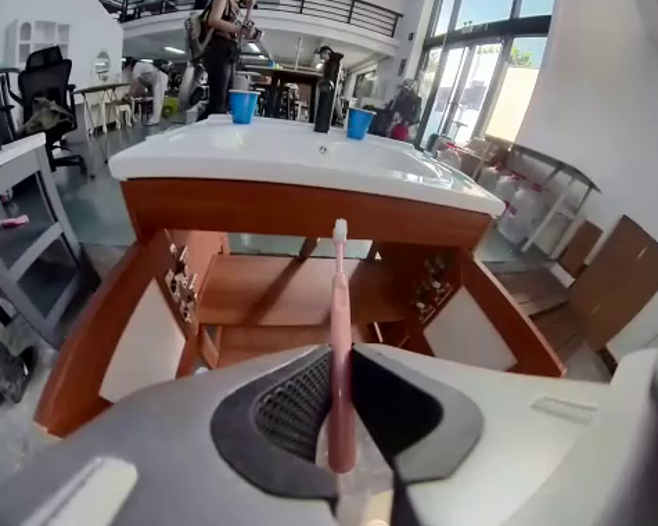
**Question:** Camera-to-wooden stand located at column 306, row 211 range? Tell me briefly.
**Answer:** Roughly 26 centimetres from the viewpoint.

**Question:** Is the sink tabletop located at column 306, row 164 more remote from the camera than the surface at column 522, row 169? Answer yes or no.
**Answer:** No.

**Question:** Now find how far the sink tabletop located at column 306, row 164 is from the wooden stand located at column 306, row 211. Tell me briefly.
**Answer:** Somewhere around 6 centimetres.

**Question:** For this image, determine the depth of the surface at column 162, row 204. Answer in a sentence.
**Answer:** The camera is 22 centimetres from the surface at column 162, row 204.

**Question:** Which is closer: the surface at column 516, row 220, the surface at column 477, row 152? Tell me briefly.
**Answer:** The closer one is the surface at column 516, row 220.

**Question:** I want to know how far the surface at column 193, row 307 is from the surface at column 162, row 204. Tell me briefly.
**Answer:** Roughly 24 centimetres.

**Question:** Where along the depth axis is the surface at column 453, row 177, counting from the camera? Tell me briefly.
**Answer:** Estimated at 36 centimetres.

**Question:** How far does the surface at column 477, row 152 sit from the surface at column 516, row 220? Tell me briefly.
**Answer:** 106 centimetres

